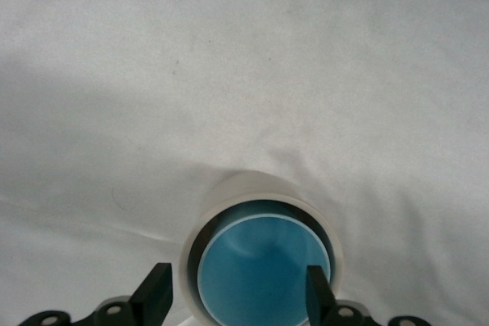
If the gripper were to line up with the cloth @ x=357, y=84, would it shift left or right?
Measured against the claw, the cloth lies right.
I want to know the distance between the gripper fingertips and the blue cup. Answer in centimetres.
The straight-line distance between the gripper tips and the blue cup is 8.2 cm.
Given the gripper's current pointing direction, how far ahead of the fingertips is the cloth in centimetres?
Ignoring sideways offset, the cloth is ahead of the fingertips along the gripper's pointing direction by 9.5 cm.
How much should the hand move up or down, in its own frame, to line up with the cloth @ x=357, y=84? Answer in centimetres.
The gripper's vertical error to the cloth @ x=357, y=84, expressed in its own frame, is 11.8 cm up.
